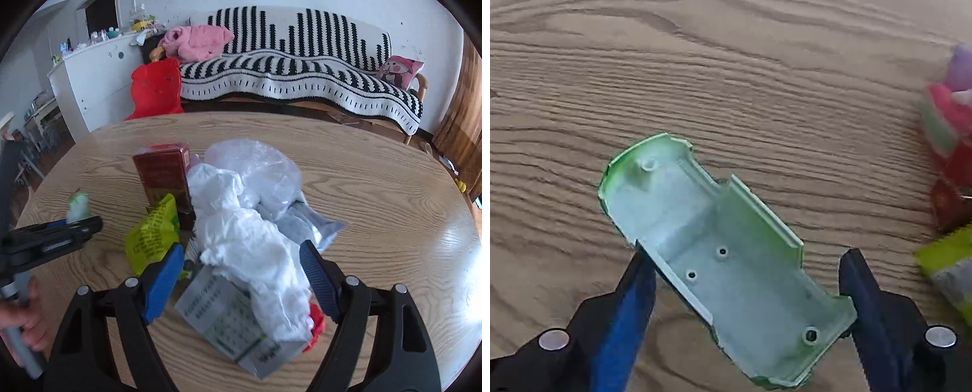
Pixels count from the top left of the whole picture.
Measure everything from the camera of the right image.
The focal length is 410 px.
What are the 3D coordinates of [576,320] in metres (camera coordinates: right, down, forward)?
(-0.035, 0.029, 0.086)

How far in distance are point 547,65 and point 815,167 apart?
152 mm

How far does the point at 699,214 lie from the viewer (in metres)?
0.117

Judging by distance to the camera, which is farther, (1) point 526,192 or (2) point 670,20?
(2) point 670,20

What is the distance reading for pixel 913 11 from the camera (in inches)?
9.46

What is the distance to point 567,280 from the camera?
6.09 inches

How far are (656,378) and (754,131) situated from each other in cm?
11.7

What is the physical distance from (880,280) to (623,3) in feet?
0.685

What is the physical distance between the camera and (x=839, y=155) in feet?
0.613

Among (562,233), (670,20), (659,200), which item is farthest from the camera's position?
(670,20)

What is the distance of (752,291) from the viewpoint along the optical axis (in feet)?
0.355

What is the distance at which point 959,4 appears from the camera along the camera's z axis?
252 mm

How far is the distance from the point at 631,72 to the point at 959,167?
0.544 ft

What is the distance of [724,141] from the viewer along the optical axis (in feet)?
0.612

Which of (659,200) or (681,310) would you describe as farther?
(681,310)

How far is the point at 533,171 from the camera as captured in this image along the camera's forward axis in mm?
174

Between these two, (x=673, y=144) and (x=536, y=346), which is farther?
(x=673, y=144)

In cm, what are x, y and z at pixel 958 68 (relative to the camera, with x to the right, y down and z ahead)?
(11.9, -6.5, 18.4)

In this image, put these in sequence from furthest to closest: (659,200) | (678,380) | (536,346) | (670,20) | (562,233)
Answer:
(670,20) > (562,233) > (678,380) > (659,200) > (536,346)

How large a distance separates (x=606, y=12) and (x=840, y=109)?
5.83 inches

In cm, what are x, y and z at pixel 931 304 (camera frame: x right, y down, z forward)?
(8.6, 4.8, 15.8)

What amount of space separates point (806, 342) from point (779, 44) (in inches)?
6.59

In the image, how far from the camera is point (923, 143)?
0.193 m
